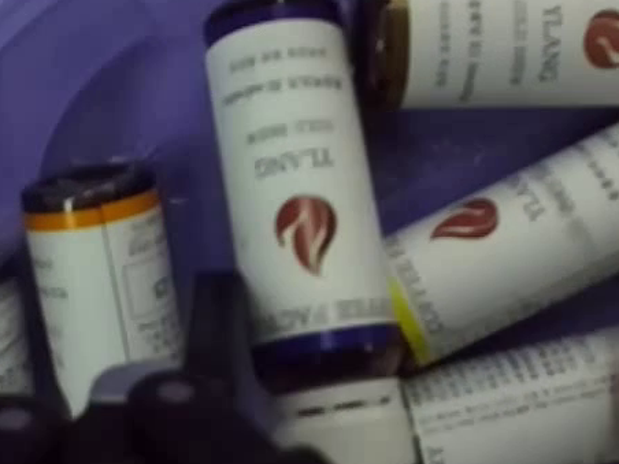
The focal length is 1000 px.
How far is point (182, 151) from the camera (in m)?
0.18
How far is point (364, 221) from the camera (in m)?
0.16
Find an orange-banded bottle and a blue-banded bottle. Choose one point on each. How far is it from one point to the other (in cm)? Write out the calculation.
Orange-banded bottle: pixel (97, 279), depth ≈ 16.4 cm
Blue-banded bottle: pixel (296, 171), depth ≈ 15.6 cm
Difference across the image ≈ 3.7 cm
Depth difference = 16.4 - 15.6 = 0.8 cm
Straight-line distance = sqrt(difference across the image^2 + depth difference^2) = sqrt(3.7^2 + 0.8^2) = 3.8 cm
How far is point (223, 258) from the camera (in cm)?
18.7
